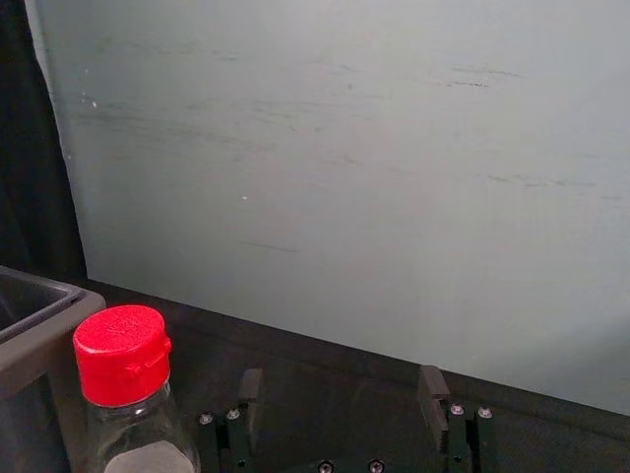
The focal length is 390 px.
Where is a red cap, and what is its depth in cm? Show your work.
Position in the image: (121, 342)
Opposite edges: (115, 308), (133, 402)
Size in pixels = sqrt((133 - 115)**2 + (402 - 308)**2) = 96 px
Actual size ~ 3.3 cm
Distance from the camera = focal length * actual size / size in pixels = 390 * 3.3 / 96 = 13.4 cm
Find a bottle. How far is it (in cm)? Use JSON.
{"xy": [136, 434], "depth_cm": 13.7}
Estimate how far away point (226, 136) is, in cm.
68.8
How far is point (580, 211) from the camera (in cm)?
56.0
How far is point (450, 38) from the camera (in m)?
0.534
